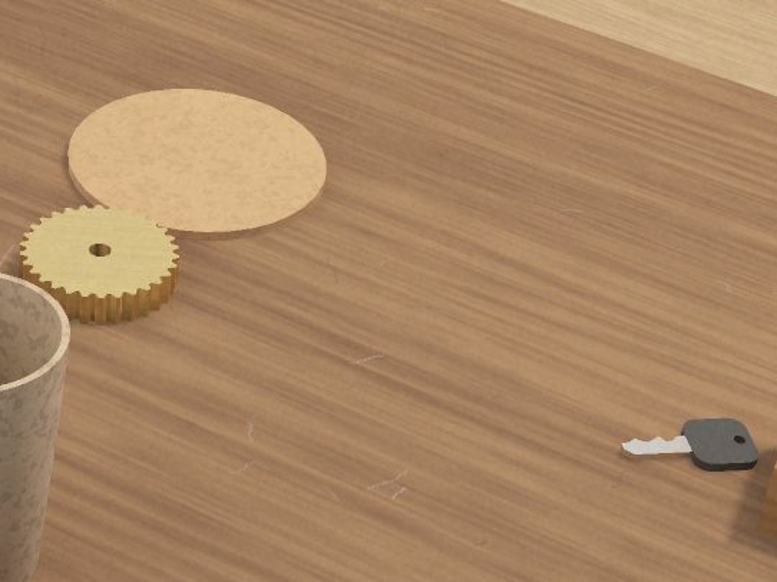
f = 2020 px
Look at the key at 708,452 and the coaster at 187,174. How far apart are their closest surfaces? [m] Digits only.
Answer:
0.16
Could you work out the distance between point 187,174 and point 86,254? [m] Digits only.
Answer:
0.07
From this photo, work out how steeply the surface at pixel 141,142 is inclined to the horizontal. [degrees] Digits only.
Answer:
0
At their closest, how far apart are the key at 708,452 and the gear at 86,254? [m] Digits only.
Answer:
0.16
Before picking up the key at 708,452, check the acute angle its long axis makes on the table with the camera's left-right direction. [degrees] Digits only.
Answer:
12
